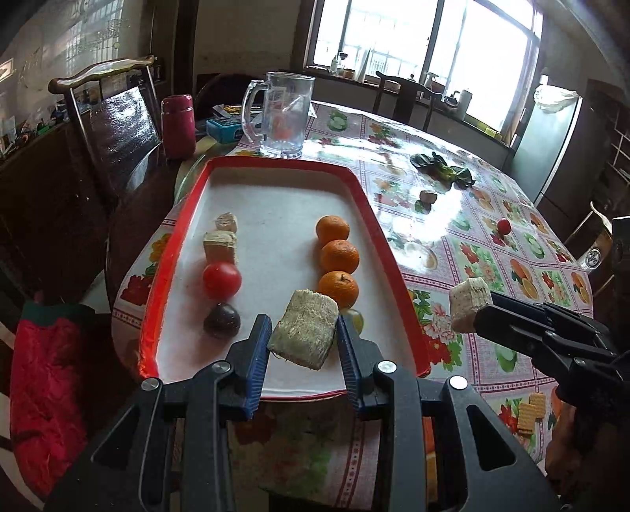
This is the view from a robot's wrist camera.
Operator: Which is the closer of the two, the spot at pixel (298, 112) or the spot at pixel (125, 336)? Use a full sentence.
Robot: In the depth comparison of the spot at pixel (298, 112) and the spot at pixel (125, 336), the closer one is the spot at pixel (125, 336).
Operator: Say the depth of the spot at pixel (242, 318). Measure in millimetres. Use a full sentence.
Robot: The camera sees the spot at pixel (242, 318) at a depth of 188 millimetres.
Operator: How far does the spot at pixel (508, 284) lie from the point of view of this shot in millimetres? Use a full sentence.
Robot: The range from the camera to the spot at pixel (508, 284) is 272 millimetres.
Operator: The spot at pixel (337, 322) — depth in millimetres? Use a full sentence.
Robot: Along the camera's viewing axis, the spot at pixel (337, 322) is 114 millimetres out.
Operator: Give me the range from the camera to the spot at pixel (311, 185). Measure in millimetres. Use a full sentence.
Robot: In this image, the depth of the spot at pixel (311, 185) is roughly 336 millimetres.
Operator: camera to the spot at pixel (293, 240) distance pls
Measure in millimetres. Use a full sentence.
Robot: The distance from the camera to the spot at pixel (293, 240) is 258 millimetres.
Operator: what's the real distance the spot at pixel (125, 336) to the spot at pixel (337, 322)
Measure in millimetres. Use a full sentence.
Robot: The spot at pixel (125, 336) and the spot at pixel (337, 322) are 192 millimetres apart.
